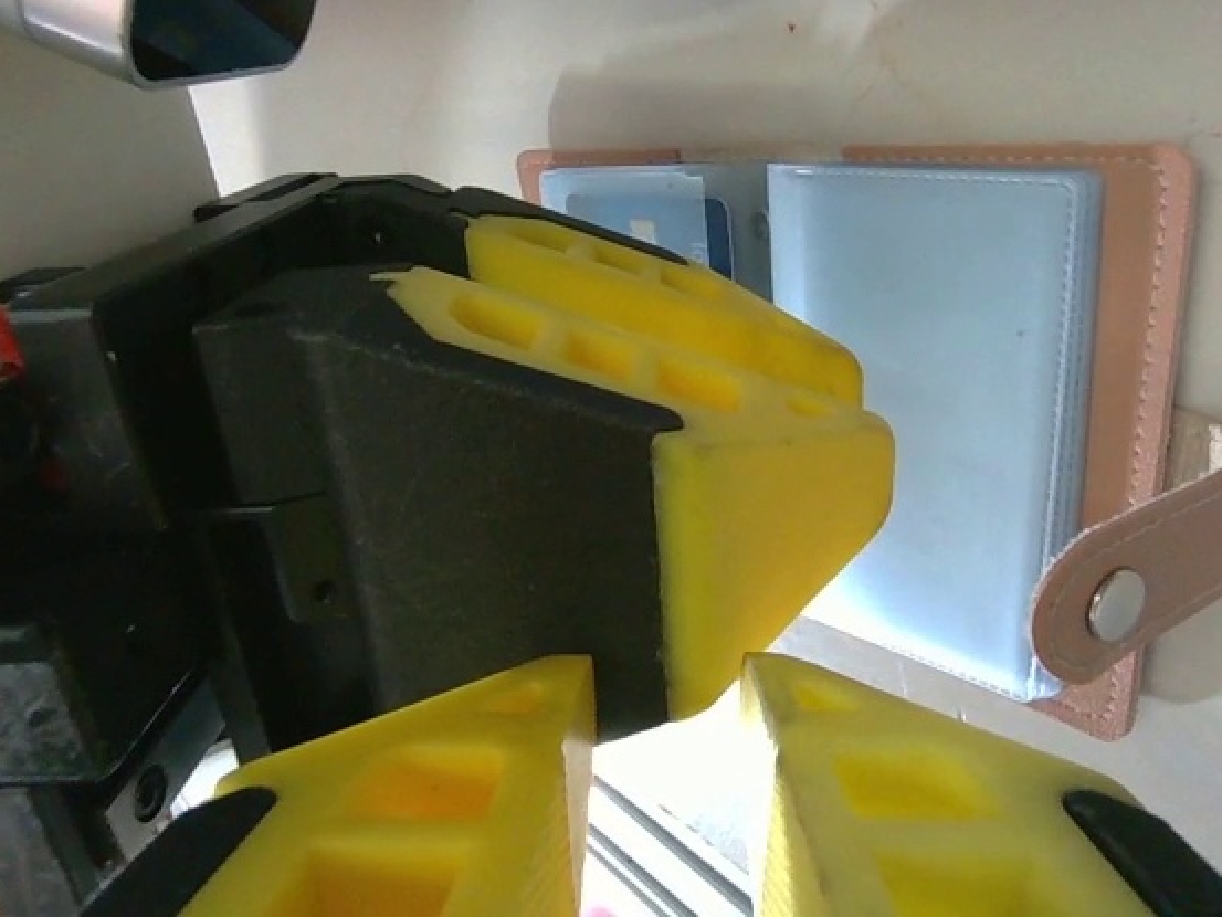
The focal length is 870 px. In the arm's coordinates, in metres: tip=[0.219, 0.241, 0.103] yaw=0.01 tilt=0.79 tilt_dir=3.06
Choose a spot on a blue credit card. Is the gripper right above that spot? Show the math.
Blue credit card: at (672, 222)
Where the gripper would land: (668, 697)
Gap right in the image ≈ -0.082 m
Gap up in the image ≈ 0.027 m
Image right, in the arm's axes = (cos(yaw), sin(yaw)) = (cos(0.01), sin(0.01)) = (1.000, 0.010)
Image up, in the arm's axes = (-sin(yaw), cos(yaw)) = (-0.010, 1.000)
Move = gap right × image right + gap up × image up = -0.082 × (1.000, 0.010) + 0.027 × (-0.010, 1.000) = (-0.082, 0.026) m
Target = tip + move = (0.219, 0.241) + (-0.082, 0.026) = (0.137, 0.267) m
Length of the move = √((-0.082)² + 0.026²) = 0.086 m
Lined up (within 0.02 m)? 0.086 ≥ 0.02, so no
